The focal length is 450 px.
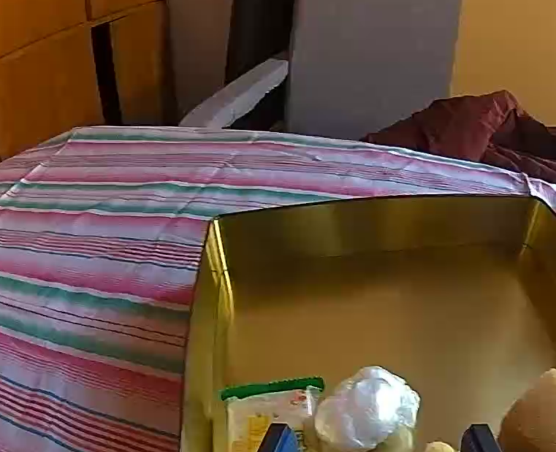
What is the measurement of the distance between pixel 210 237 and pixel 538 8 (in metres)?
0.91

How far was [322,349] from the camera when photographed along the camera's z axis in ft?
0.96

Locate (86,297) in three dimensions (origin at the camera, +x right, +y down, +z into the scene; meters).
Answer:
(-0.169, 0.054, 0.365)

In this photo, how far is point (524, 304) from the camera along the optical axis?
12.07 inches

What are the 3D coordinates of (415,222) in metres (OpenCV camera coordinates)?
(0.111, -0.004, 0.355)

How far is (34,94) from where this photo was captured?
0.90 meters

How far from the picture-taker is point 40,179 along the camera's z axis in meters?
0.59

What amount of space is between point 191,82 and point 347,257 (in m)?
1.27

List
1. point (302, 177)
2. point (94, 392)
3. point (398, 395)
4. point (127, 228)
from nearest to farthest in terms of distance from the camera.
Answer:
point (398, 395) < point (94, 392) < point (127, 228) < point (302, 177)

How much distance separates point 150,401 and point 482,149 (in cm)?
53.7

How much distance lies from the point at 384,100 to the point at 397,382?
880 mm

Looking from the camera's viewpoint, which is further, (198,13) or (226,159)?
(198,13)

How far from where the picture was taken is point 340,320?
312 mm

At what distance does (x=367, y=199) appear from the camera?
1.137 ft

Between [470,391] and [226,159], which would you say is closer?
[470,391]

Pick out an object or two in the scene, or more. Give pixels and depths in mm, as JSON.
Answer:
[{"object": "gold tin tray", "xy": [388, 236], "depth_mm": 363}, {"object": "white wrapped ball", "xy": [366, 407], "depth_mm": 196}]

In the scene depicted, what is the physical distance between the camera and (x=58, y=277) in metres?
0.40

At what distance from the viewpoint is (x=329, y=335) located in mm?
301
